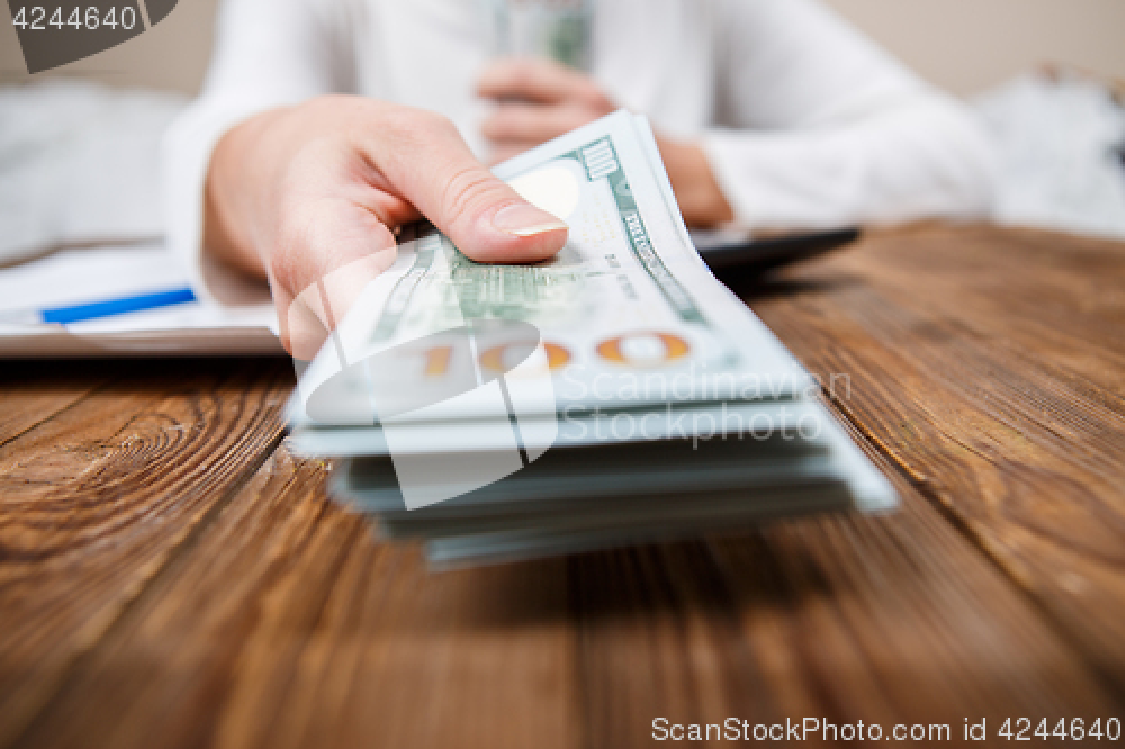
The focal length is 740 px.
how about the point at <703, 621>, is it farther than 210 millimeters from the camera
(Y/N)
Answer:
N
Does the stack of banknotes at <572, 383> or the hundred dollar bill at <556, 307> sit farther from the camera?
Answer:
hundred dollar bill
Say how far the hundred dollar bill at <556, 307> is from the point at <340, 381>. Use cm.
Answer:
3
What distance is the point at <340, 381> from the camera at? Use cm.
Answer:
10
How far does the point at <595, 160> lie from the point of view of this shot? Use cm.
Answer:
17
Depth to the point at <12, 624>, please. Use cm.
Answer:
9
